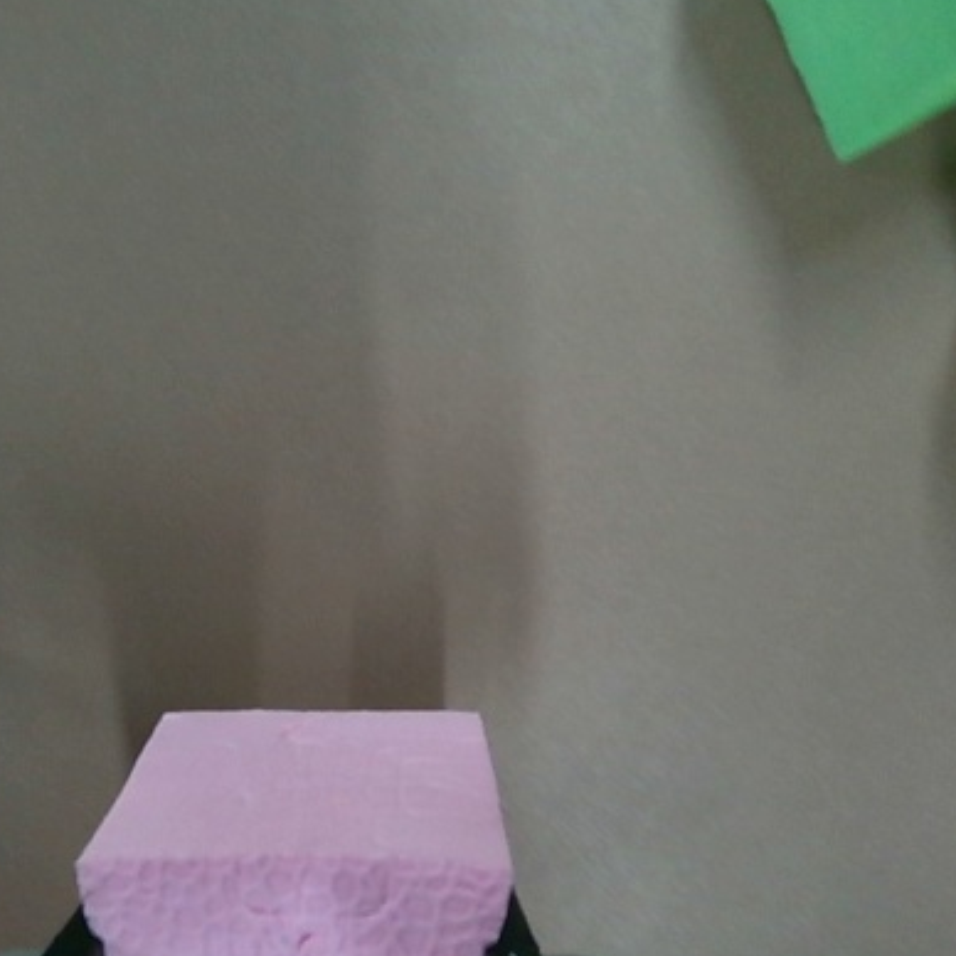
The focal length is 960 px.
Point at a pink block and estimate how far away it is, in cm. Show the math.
Location: (296, 875)
Edge pixels: (99, 936), (494, 936)
Size in the image = 494 - 99 = 395 px
Real size ≈ 5.0 cm
Depth = focal length · real size / size in the image = 960 · 5.0 / 395 = 12.2 cm
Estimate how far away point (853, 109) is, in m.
0.176
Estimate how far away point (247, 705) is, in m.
0.211
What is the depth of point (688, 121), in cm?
19.0
